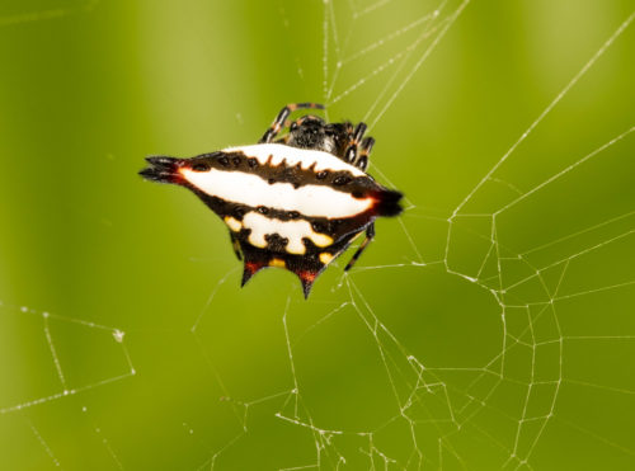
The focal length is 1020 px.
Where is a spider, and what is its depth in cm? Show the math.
Pixel: (290, 192)
Edges: (140, 174), (399, 205)
Size in the image = sqrt((399 - 140)^2 + (205 - 174)^2) = 261 px
True size ≈ 1.2 cm
Distance from the camera = focal length * true size / size in the image = 1020 * 1.2 / 261 = 4.7 cm
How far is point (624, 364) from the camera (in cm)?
4.7
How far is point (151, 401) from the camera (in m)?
0.06
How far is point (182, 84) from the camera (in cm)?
5.9
